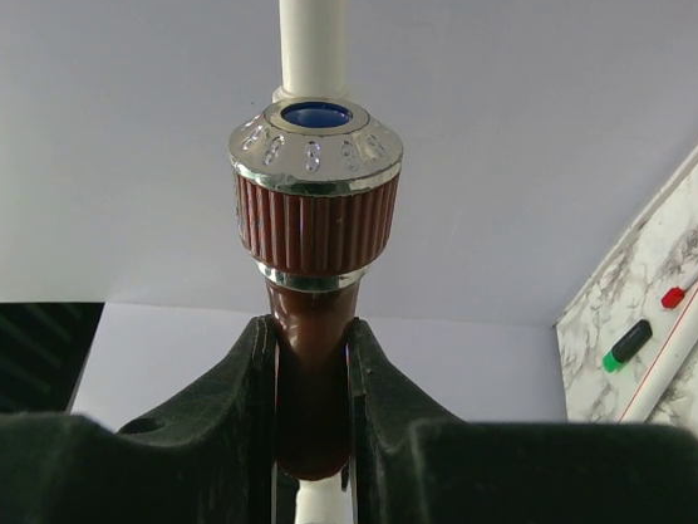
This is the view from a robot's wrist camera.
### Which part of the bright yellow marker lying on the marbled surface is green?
The marker with a green end is black rather than bright yellow, and the green part is at one end.

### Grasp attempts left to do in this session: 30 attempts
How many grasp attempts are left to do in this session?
30 attempts

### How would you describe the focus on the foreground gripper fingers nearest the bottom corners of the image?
Soft and blurred

### Give the 3D distance separating pixel x=160, y=349 and the reddish-brown faucet seen at x=313, y=215. Measure in centimetres.
95.6

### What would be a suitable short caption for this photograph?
Gripper holding a ribbed brown fixture

### Between pixel x=499, y=285 and pixel x=438, y=47, which is nearer the lens?
pixel x=438, y=47

### Tell me the distance between the camera and the reddish-brown faucet seen at x=313, y=215. Measure in centimetres.
10.1

